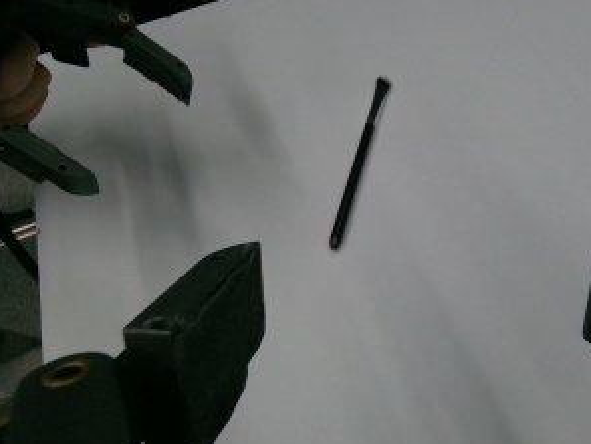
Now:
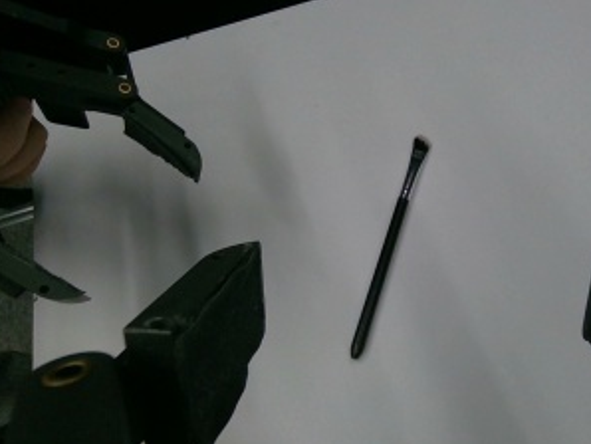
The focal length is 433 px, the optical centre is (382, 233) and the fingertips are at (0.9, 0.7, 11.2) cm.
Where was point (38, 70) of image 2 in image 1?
out of view
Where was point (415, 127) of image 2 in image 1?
[377, 73]
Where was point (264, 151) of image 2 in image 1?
[243, 103]
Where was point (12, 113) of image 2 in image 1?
[23, 50]
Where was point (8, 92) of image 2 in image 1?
[24, 18]
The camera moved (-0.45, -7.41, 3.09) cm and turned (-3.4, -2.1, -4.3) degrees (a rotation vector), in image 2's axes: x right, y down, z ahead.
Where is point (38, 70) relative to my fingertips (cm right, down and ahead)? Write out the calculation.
Same point in image 1: out of view, so can't triangulate
Depth by eye ≈ 18.1 cm
Right of the camera = (x - centre x) · depth / focal length = (38 - 382) · 18.1 / 433 = -14.4 cm
Down from the camera = (y - centre y) · depth / focal length = (70 - 233) · 18.1 / 433 = -6.8 cm
Offset = (right, down, depth) - fingertips = (-14.4, -6.8, 18.1) - (0.9, 0.7, 11.2) = (-15.3, -7.5, 6.9) cm
Is that point where the fingertips would close? no
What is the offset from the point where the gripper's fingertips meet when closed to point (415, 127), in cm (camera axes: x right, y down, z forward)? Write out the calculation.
Same point in image 1: (377, 73)
Lens distortion: small
With the camera's turn undone = (377, 73) rotated by (3.4, 2.1, 4.3) degrees = (406, 44)
Parallax in y = 44 - 127 = -83 px
Pixels from centre = 44 - 233 = -189 px
Depth = (focal length · move down - pixels from centre · move ahead) / parallax = (433 · (-7.41) - (-189) · 3.09) / (-83) = (-3208.53 - (-584.01)) / (-83) = -2624.52 / (-83) = 31.6 cm
Right of the camera = (x - centre x) · depth / focal length = (415 - 382) · 31.6 / 433 = 2.4 cm
Down from the camera = (y - centre y) · depth / focal length = (127 - 233) · 31.6 / 433 = -7.7 cm
Offset = (right, down, depth) - fingertips = (2.4, -7.7, 31.6) - (0.9, 0.7, 11.2) = (1.5, -8.4, 20.4) cm
Is that point where the fingertips would close? no
